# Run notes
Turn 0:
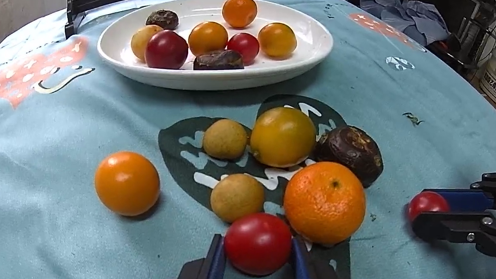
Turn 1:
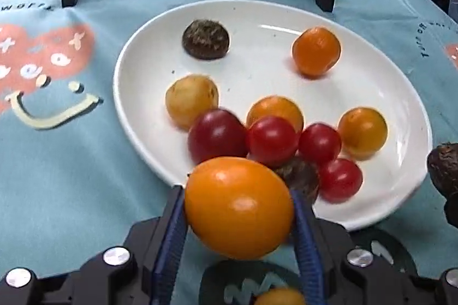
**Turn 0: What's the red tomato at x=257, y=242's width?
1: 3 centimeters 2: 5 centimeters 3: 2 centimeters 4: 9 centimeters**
1

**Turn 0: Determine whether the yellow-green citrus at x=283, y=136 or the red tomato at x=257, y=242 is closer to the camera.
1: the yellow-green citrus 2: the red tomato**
2

